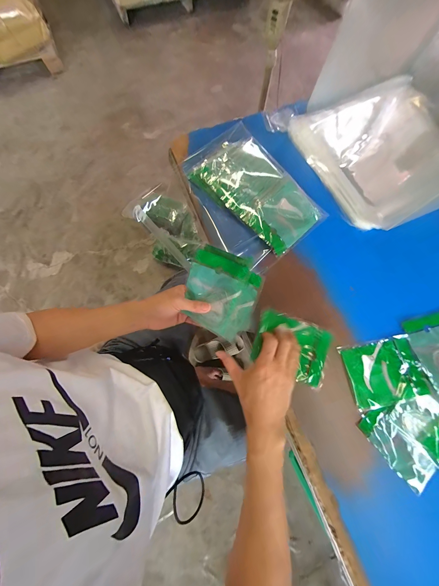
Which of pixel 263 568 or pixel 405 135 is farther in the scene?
pixel 405 135

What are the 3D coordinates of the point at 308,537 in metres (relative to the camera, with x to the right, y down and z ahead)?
(0.359, 0.985, 0.908)

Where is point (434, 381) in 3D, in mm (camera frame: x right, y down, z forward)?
(385, 159, 404)

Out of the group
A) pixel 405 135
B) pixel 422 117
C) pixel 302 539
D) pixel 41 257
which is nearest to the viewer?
pixel 422 117

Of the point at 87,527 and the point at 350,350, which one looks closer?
the point at 87,527

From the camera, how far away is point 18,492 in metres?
0.18

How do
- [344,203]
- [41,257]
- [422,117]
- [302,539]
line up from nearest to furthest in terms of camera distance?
[344,203] → [422,117] → [302,539] → [41,257]

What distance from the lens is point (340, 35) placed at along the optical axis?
41.4 cm

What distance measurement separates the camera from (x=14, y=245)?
133.1 centimetres

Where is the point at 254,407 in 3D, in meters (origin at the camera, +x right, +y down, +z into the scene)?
(0.052, 0.171, 0.336)

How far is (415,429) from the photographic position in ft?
1.26

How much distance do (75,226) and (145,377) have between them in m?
1.27

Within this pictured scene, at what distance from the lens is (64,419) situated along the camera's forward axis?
0.27 metres

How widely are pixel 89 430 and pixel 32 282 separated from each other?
1.32m

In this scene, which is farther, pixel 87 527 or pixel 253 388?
pixel 253 388

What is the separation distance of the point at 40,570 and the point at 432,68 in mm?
1033

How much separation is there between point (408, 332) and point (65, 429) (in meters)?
0.57

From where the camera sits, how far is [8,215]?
1.45 m

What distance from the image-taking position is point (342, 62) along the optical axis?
0.47 meters

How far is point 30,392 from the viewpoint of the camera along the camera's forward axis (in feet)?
0.83

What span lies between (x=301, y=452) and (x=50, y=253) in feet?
4.89

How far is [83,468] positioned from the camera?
25.4 centimetres

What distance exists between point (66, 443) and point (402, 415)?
0.51m
